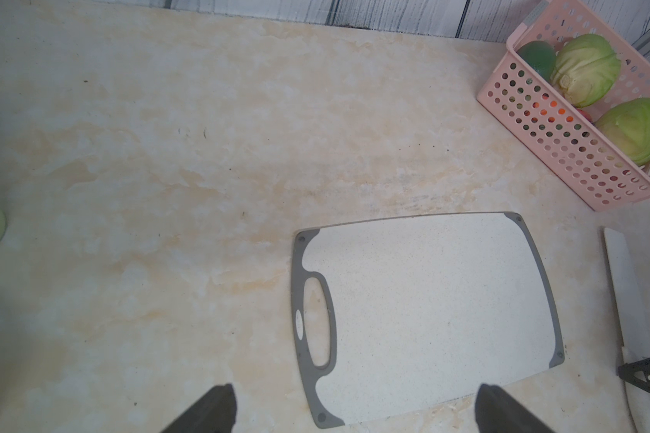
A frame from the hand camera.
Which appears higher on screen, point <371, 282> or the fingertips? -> point <371, 282>
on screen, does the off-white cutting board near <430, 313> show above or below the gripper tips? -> above
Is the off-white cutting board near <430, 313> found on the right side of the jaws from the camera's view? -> yes
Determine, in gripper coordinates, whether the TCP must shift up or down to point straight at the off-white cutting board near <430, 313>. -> down
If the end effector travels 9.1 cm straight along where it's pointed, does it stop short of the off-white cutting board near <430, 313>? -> yes
